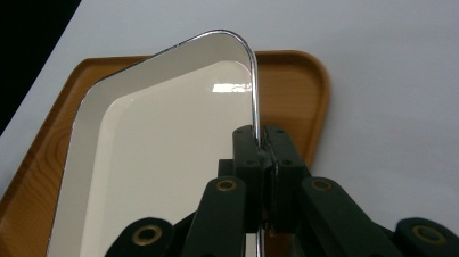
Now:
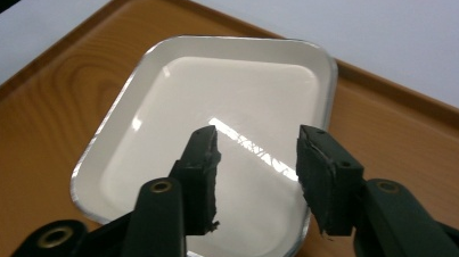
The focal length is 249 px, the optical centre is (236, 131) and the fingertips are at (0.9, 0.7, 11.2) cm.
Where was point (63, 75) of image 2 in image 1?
[50, 152]
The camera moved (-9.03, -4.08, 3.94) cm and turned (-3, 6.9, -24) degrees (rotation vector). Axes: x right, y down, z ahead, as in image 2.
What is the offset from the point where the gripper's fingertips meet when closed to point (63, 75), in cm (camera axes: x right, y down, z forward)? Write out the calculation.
In image 1: (50, 152)
Lens distortion: small
Without the rotation = (50, 152) rotated by (3, -6.9, 24) degrees = (9, 48)
Disparity in x = 9 - 63 = -54 px
Pixels from centre = 9 - 236 = -227 px
Depth = (focal length · move right - pixels from centre · move ahead) / disparity = (249 · (-9.03) - (-227) · 3.94) / (-54) = (-2248.47 - (-894.38)) / (-54) = -1354.09 / (-54) = 25.1 cm
Right of the camera ≈ -17.7 cm
Down from the camera ≈ -5.8 cm
From the fingertips = (right, down, depth) - fingertips = (-17.7, -5.8, 25.1) - (0.9, 0.7, 11.2) = (-18.6, -6.5, 13.9) cm
Is that point where the fingertips would close? no
